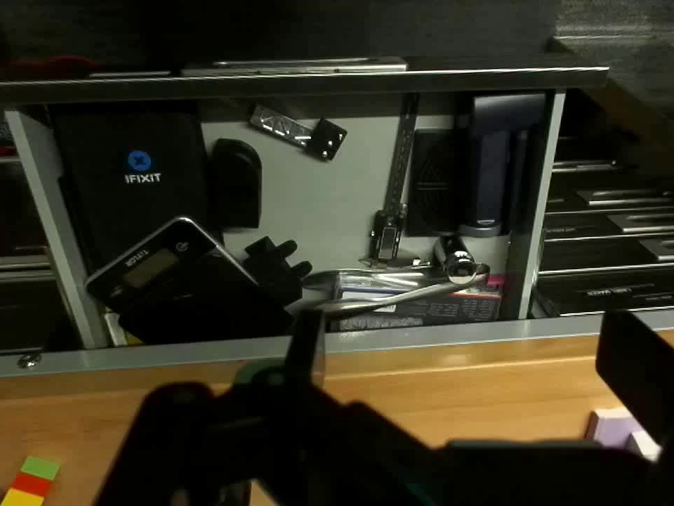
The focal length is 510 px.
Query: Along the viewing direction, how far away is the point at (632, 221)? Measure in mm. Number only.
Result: 821
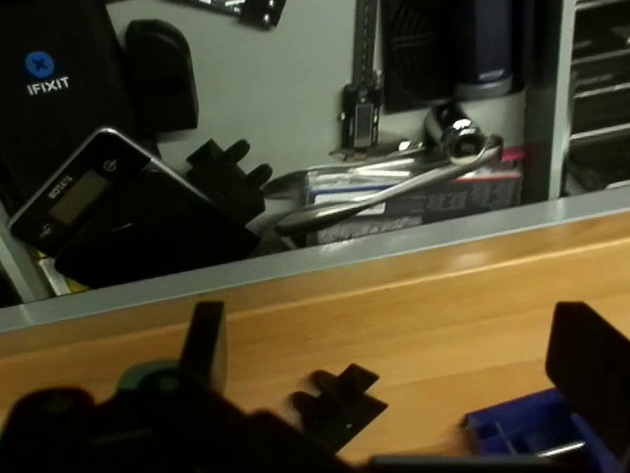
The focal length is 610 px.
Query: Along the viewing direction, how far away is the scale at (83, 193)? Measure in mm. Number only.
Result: 524
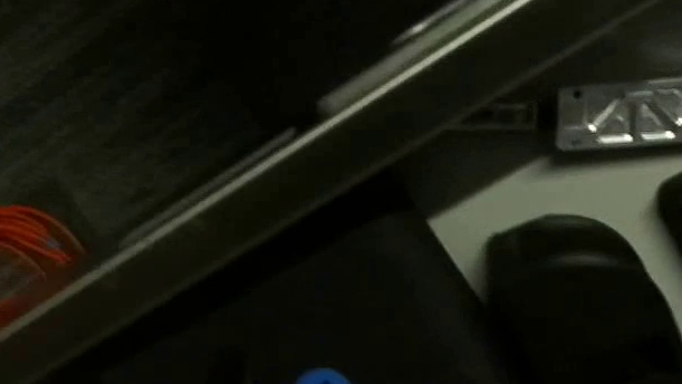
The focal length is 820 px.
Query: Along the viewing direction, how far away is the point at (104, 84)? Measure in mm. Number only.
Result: 1168
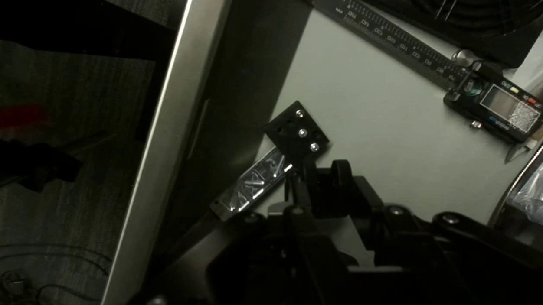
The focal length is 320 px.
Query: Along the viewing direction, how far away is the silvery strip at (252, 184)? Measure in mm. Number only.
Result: 224
